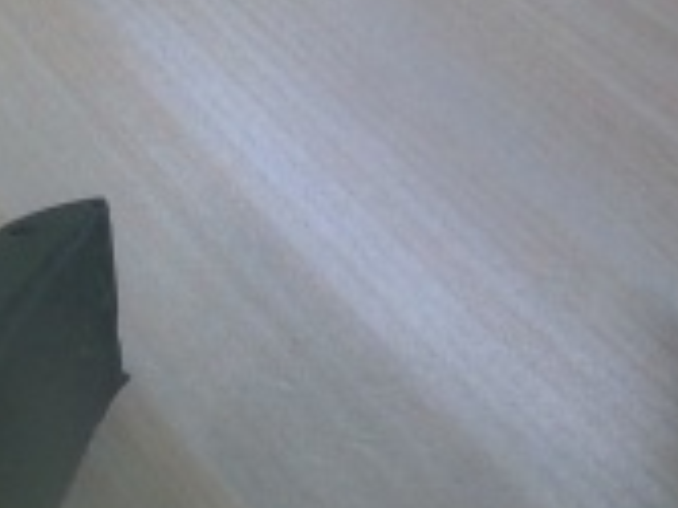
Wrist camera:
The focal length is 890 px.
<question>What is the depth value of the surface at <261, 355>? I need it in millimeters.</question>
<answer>121 mm</answer>
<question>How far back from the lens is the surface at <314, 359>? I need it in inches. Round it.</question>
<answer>5 in</answer>
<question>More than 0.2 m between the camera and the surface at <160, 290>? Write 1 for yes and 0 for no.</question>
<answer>0</answer>
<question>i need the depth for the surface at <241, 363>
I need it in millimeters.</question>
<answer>121 mm</answer>
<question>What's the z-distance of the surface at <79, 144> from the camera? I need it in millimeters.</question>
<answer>137 mm</answer>
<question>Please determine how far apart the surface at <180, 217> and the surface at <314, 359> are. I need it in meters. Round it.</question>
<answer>0.03 m</answer>
